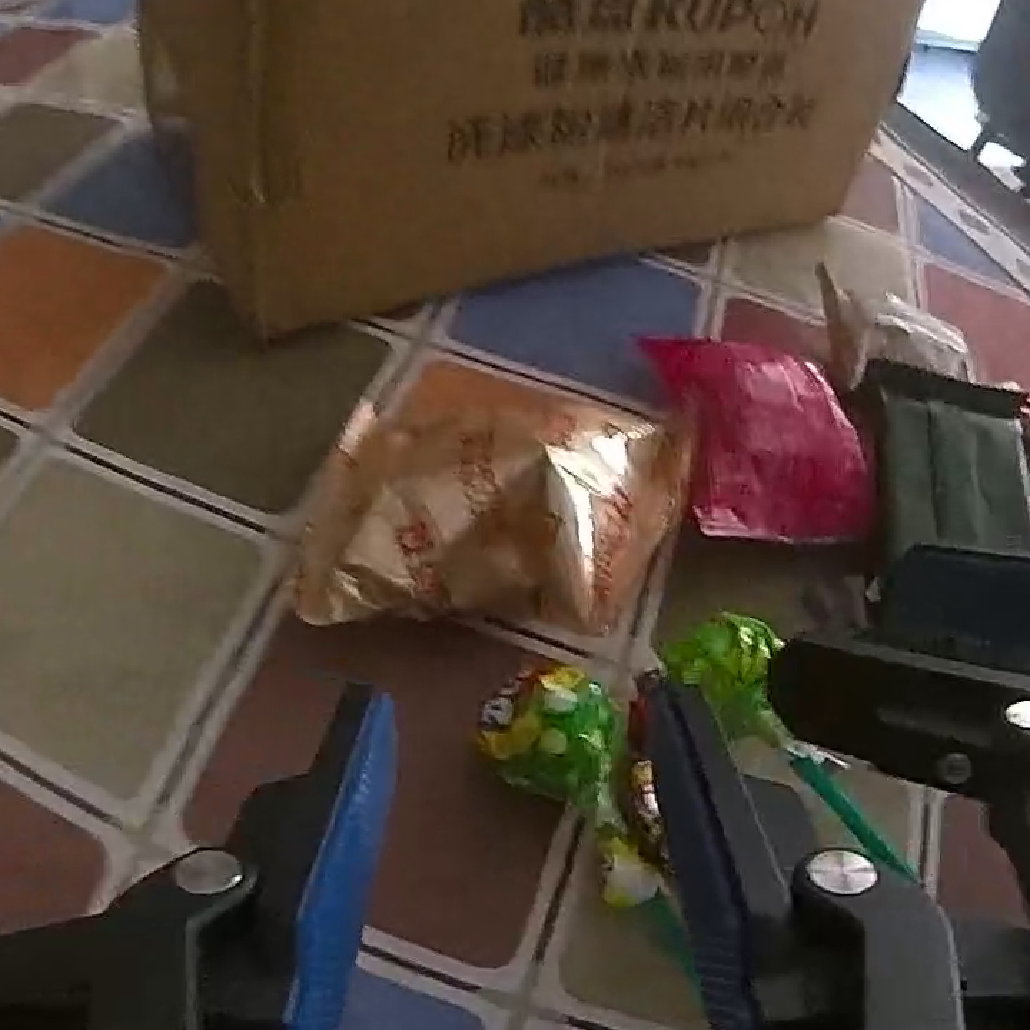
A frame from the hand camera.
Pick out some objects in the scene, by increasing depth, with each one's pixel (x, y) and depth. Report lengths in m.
1. green wrapped lollipop: [555, 733], 0.151 m
2. gold snack package: [558, 512], 0.161 m
3. red snack package: [780, 458], 0.199 m

